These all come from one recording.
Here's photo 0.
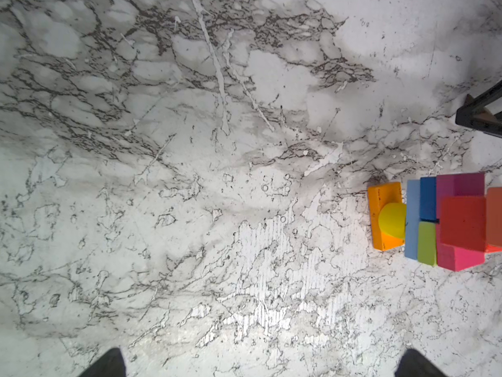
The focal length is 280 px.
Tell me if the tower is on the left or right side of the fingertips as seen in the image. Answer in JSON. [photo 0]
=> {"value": "right"}
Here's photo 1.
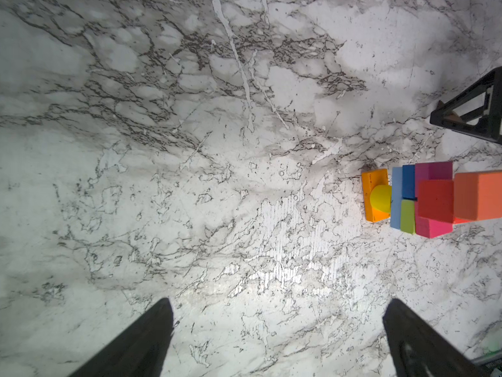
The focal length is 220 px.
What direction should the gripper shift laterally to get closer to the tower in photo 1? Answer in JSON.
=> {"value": "right"}
